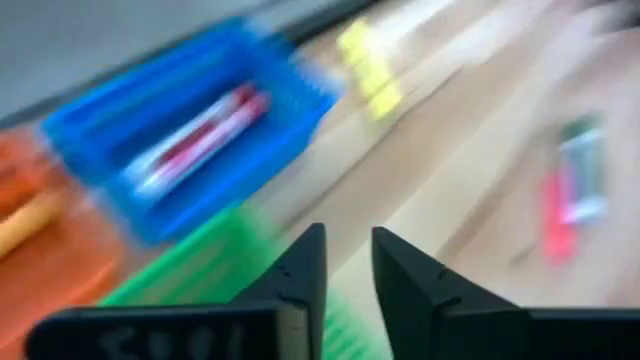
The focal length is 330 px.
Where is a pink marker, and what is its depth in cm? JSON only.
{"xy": [183, 163], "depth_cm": 23.0}
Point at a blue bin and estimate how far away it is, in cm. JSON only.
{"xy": [103, 129], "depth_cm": 21.7}
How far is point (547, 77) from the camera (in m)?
0.347
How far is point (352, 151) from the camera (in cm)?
27.2
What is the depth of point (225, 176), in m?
0.246
